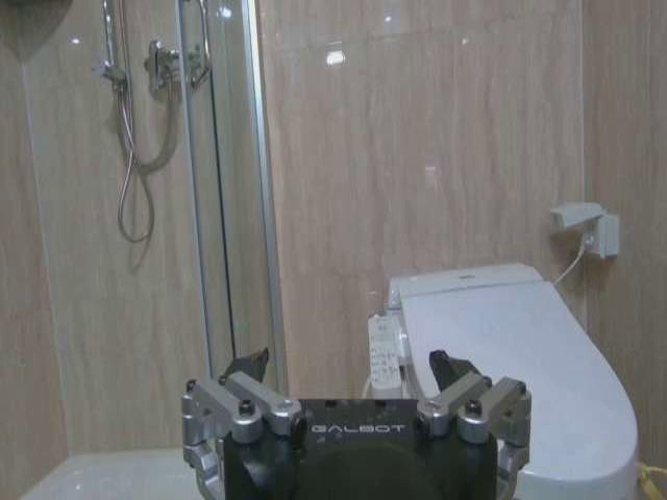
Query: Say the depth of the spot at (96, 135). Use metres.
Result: 1.234 metres
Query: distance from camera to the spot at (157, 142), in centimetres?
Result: 121.8 centimetres
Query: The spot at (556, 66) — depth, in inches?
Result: 43.4 inches
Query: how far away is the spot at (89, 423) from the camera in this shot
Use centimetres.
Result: 123.0 centimetres
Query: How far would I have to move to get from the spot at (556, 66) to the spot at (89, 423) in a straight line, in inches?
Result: 74.3 inches
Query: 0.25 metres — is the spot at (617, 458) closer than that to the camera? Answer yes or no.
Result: No
